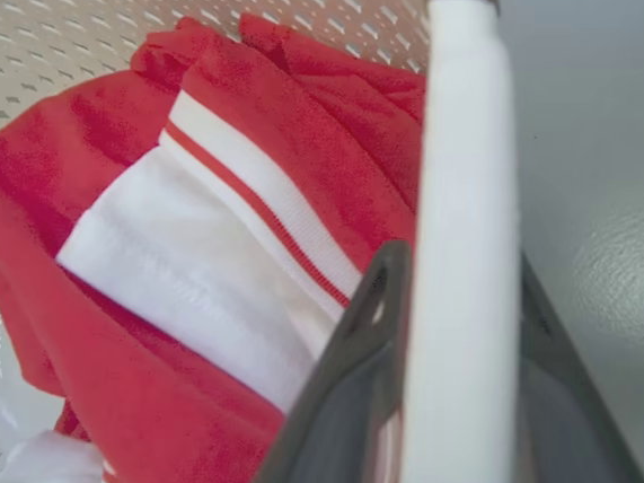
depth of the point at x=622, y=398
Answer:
The camera's distance to the point at x=622, y=398 comes out to 17.5 cm.
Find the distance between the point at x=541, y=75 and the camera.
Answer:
The estimated depth of the point at x=541, y=75 from the camera is 19.5 cm.
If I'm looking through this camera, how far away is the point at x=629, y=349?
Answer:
The depth at the point at x=629, y=349 is 17.4 cm.
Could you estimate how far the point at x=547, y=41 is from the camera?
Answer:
Judging by eye, the point at x=547, y=41 is 19.4 cm from the camera.
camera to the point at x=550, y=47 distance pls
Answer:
The camera's distance to the point at x=550, y=47 comes out to 19.3 cm.
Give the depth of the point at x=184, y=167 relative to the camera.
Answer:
The estimated depth of the point at x=184, y=167 from the camera is 17.0 cm.
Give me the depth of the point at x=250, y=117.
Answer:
The z-distance from the camera to the point at x=250, y=117 is 16.3 cm.
